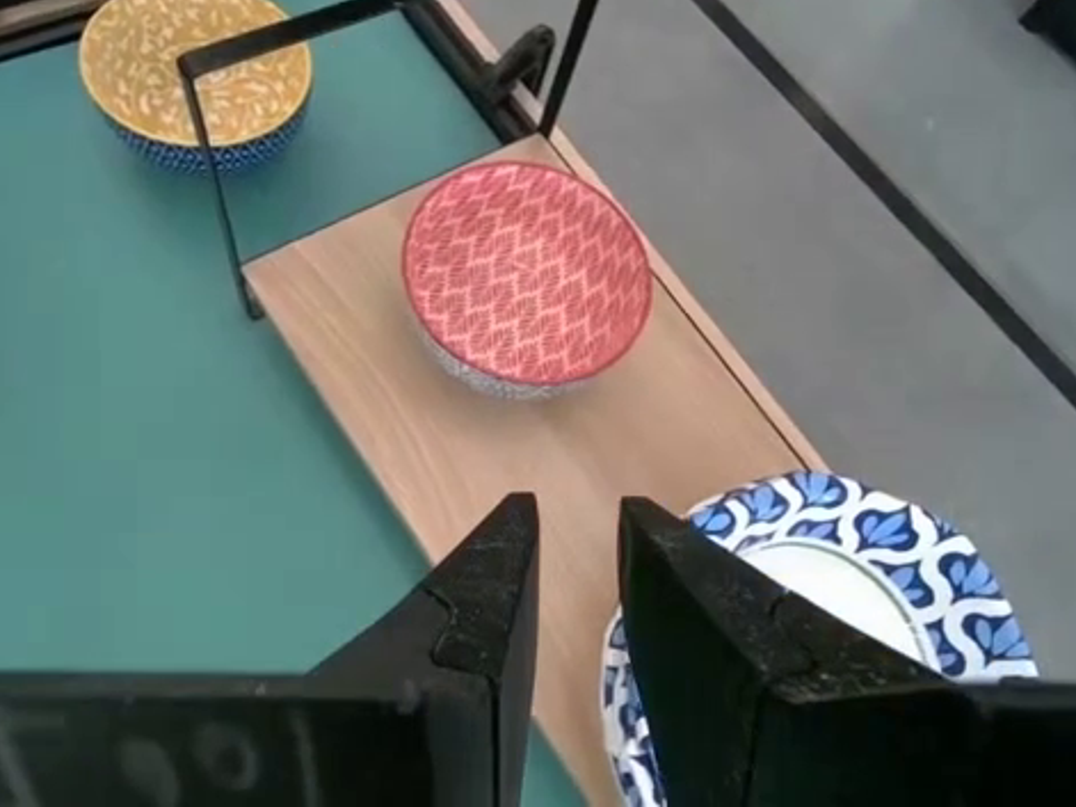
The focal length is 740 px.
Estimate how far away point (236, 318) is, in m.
0.40
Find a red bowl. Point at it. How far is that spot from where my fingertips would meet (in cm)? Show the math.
Where the fingertips would meet: pixel (580, 522), depth ~ 10.9 cm
Red bowl: pixel (526, 261), depth ~ 37.7 cm
Forward = object depth - fingertip depth = 37.7 - 10.9 = 26.8 cm
Right of the fingertips ~ -0.1 cm
Down from the fingertips ~ -8.7 cm
Distance = sqrt(forward**2 + right**2 + down**2) = sqrt(26.8**2 + (-0.1)**2 + (-8.7)**2) = 28.2 cm
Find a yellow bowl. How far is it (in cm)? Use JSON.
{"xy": [133, 21], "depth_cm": 38.7}
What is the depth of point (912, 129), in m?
1.88
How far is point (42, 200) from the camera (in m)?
0.40
